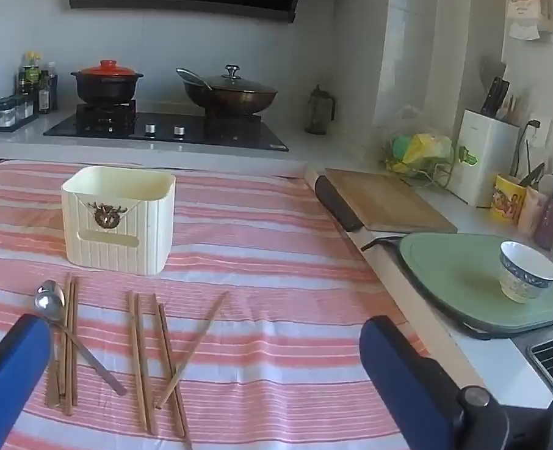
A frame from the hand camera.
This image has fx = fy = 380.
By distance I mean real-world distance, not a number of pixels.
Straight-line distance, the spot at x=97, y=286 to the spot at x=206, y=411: 25cm.
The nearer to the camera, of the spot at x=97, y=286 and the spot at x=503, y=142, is the spot at x=97, y=286.
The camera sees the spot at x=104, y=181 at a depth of 58cm.
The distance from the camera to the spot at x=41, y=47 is 118cm.
